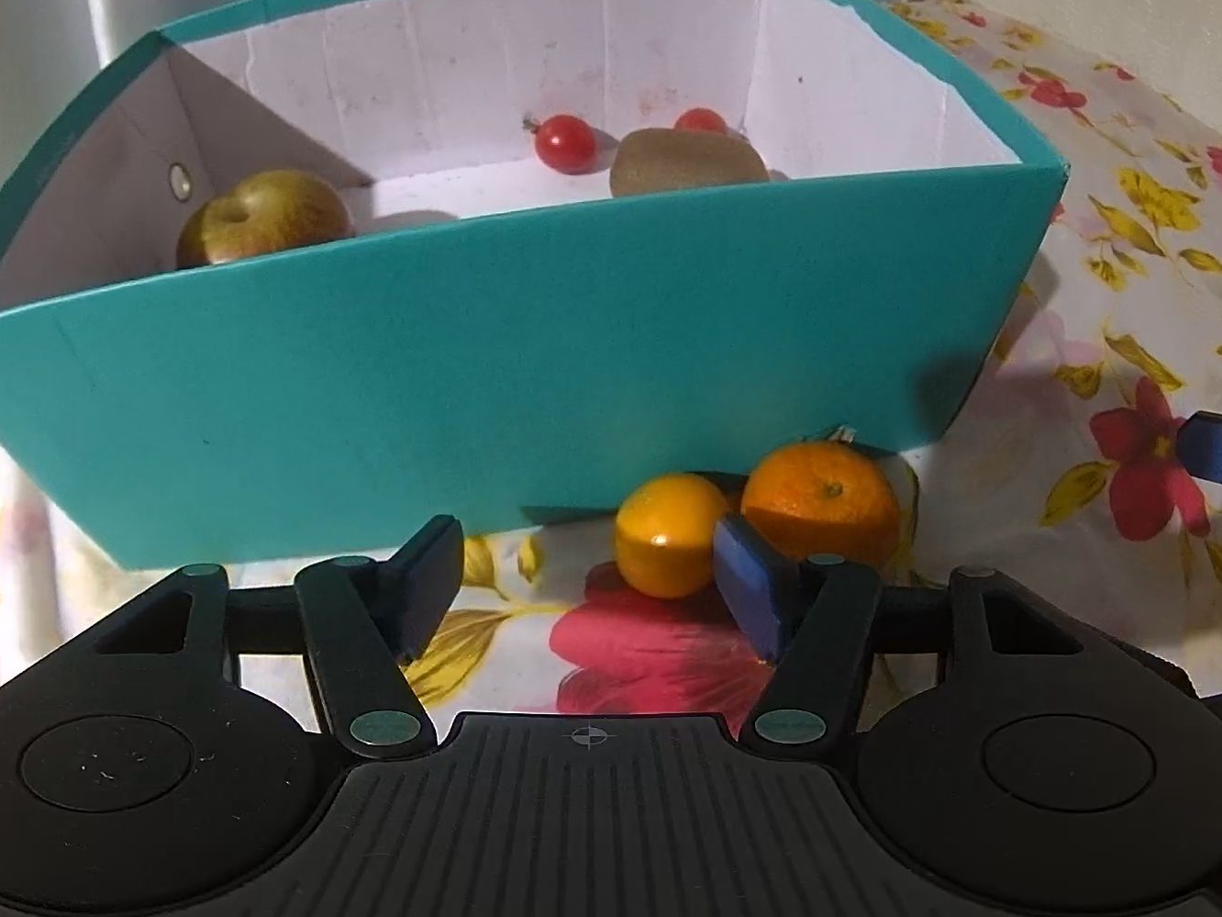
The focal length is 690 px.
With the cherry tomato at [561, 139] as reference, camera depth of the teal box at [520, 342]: closer.
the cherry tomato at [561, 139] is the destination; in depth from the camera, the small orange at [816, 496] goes farther
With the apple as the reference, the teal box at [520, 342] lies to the right in the picture.
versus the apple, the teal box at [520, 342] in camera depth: closer
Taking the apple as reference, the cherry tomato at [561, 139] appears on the right side in the photo.
